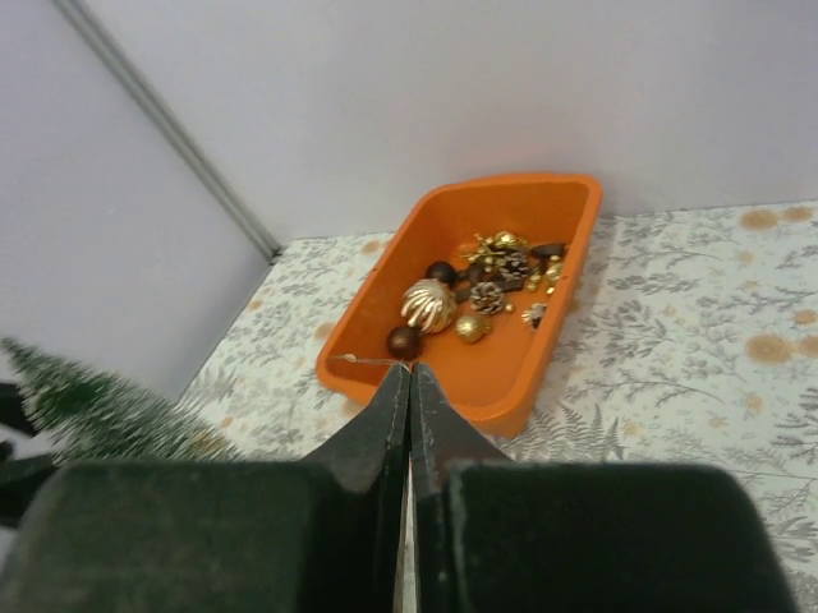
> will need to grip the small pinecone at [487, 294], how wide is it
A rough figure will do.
Around 2 in across.
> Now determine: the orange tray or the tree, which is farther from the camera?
The orange tray, by depth.
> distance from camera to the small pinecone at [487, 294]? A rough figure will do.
Roughly 27 in.
